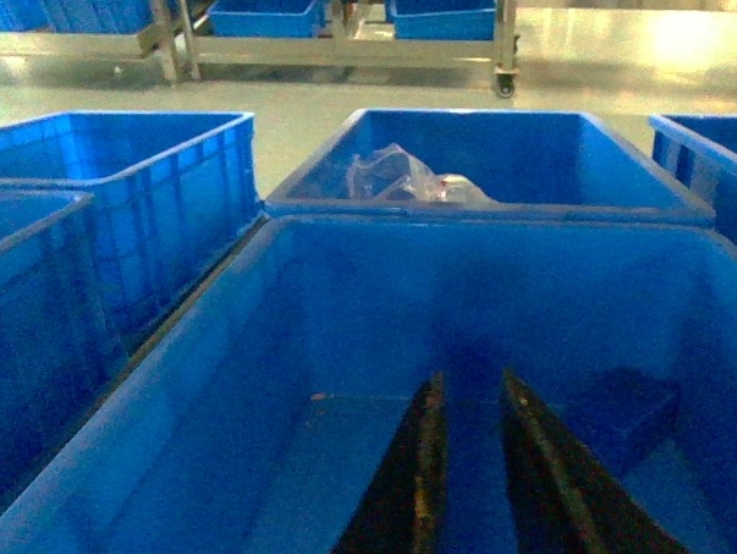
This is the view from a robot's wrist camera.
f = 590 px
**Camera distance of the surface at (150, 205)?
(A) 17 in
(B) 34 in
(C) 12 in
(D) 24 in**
(D)

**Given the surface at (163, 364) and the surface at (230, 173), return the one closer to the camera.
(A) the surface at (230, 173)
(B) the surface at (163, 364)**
(B)

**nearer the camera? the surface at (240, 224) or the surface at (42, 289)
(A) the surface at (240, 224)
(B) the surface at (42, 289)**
(B)

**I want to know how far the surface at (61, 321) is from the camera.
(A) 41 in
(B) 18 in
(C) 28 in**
(B)

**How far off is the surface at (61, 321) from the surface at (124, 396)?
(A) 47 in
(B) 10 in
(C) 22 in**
(B)

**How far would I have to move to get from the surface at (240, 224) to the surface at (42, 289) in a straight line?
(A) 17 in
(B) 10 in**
(A)

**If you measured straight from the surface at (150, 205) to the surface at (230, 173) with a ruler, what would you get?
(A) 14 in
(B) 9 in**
(B)

